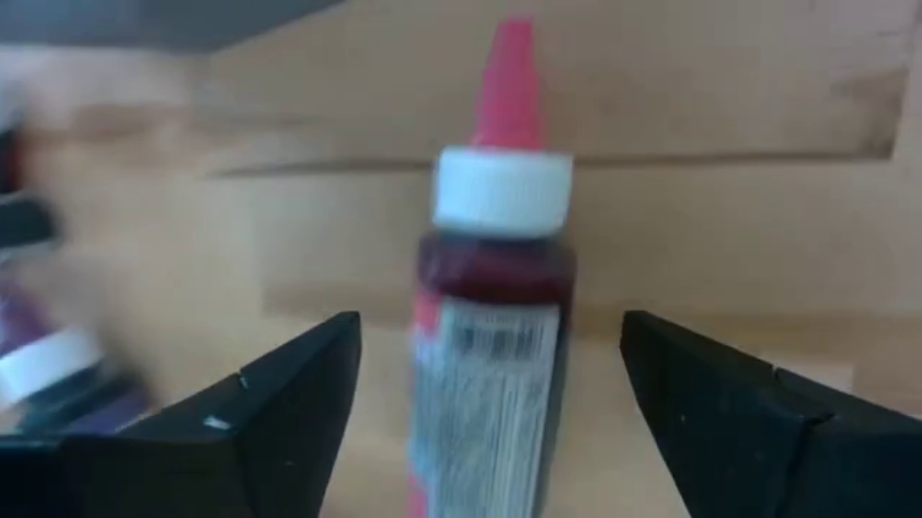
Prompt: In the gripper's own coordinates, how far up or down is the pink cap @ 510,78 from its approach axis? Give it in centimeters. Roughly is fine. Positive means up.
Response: 6

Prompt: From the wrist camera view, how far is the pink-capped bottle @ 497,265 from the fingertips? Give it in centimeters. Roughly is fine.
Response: 3

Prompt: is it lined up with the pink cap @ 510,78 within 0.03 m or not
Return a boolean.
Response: false

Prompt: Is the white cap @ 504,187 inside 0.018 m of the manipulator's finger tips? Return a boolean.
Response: false

